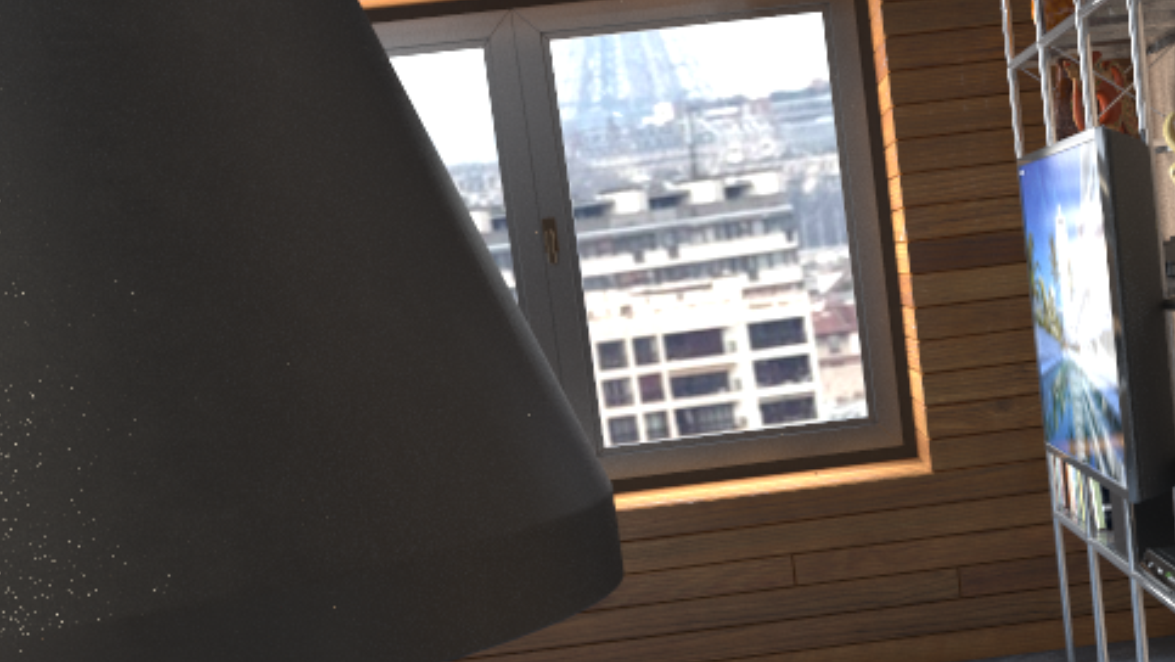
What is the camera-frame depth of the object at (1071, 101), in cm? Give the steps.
Edges: (1066, 55), (1071, 135)
Physical size across the view ~ 19.6 cm
Size in pixels = sqrt((1071 - 1066)**2 + (135 - 55)**2) = 80 px
Focal length ~ 2160 px
Distance = focal length * physical size / size in pixels = 2160 * 19.6 / 80 = 529.2 cm
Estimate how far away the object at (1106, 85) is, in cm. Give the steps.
Edges: (1055, 64), (1138, 134)
Physical size across the view ~ 25.7 cm
Size in pixels = sqrt((1138 - 1055)**2 + (134 - 64)**2) = 109 px
Distance = focal length * physical size / size in pixels = 2160 * 25.7 / 109 = 509.3 cm
